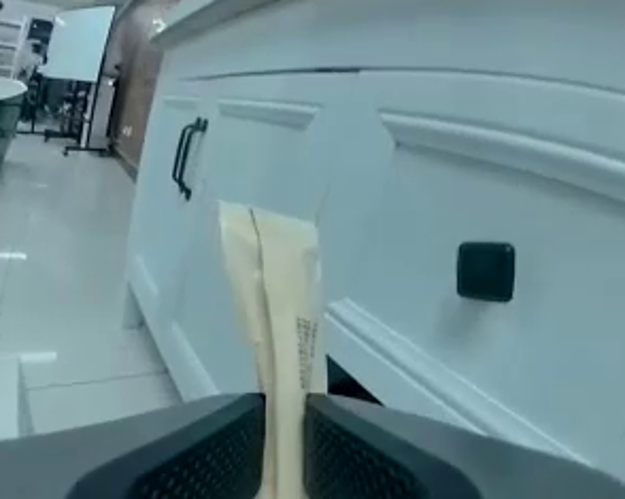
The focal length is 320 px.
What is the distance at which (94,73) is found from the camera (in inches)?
106.61

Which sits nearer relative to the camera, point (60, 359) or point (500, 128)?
point (500, 128)

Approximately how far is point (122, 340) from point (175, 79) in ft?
2.169

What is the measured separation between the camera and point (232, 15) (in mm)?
392

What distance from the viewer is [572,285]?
0.424 feet

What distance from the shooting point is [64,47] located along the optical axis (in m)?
2.689

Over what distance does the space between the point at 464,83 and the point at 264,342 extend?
179 mm

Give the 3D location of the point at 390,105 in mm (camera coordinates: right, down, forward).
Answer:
(55, -99, 209)

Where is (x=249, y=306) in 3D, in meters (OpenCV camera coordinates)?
(-0.022, 0.021, 0.113)

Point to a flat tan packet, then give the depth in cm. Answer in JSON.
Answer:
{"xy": [277, 340], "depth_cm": 11.0}

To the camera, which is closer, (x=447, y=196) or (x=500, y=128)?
(x=500, y=128)

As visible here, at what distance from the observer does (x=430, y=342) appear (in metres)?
0.186

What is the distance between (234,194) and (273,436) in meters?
0.303

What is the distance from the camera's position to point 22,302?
71.8cm

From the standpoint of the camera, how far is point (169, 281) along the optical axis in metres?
0.534

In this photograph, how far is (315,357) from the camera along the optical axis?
0.379ft

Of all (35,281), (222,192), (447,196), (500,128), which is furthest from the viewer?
(35,281)

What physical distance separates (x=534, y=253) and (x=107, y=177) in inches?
110.00
